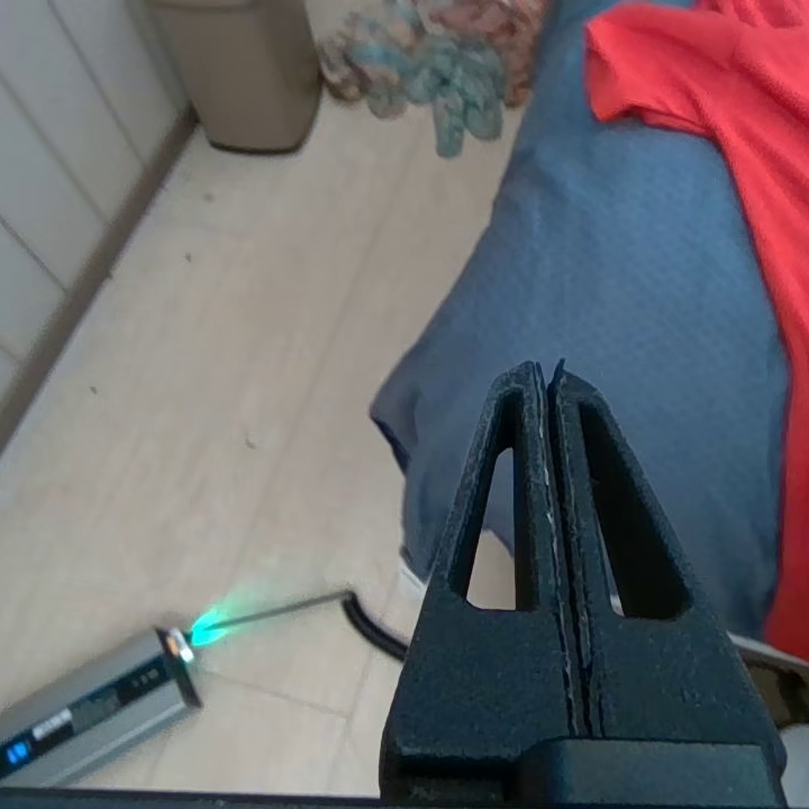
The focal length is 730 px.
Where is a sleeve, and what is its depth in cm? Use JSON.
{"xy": [661, 48], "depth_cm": 45.5}
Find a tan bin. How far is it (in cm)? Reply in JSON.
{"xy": [241, 41], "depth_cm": 105.8}
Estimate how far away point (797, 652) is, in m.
0.47
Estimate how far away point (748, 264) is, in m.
0.41
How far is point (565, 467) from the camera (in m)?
0.10
